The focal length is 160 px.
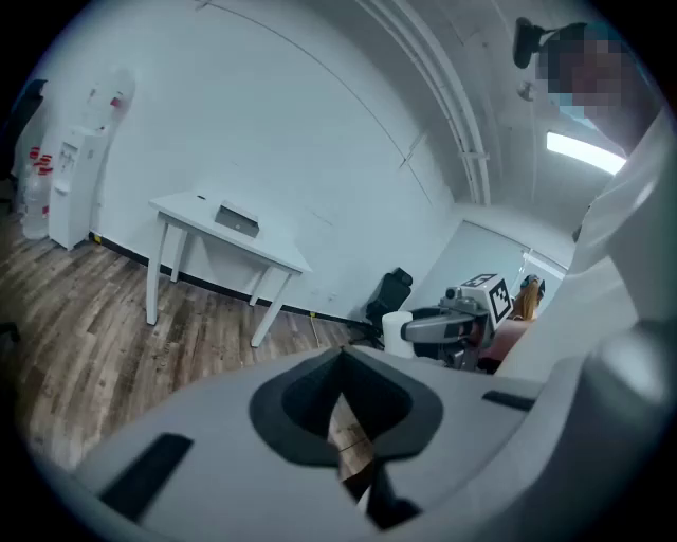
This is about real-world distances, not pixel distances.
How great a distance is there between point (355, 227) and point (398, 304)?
136.6 cm

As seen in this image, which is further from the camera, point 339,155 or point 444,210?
point 444,210

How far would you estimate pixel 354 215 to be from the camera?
154.3cm

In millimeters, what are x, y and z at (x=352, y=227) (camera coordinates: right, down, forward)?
(134, -444, 1596)

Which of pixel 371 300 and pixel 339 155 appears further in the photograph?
pixel 371 300

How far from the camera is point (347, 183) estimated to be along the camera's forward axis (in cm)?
134.1

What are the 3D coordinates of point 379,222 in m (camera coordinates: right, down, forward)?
(0.447, -0.539, 1.736)

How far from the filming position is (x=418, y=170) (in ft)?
5.35

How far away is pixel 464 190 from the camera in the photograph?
2199mm

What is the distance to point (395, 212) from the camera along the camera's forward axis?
69.63 inches

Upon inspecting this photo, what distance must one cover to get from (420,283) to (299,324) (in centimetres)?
191.2

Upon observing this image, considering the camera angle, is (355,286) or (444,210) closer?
(355,286)

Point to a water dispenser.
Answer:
(75, 186)

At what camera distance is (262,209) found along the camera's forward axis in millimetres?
1120

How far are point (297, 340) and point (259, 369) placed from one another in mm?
1529

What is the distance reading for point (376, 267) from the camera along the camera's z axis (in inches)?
81.57

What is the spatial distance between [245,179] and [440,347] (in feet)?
4.45

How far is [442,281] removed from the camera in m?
2.12
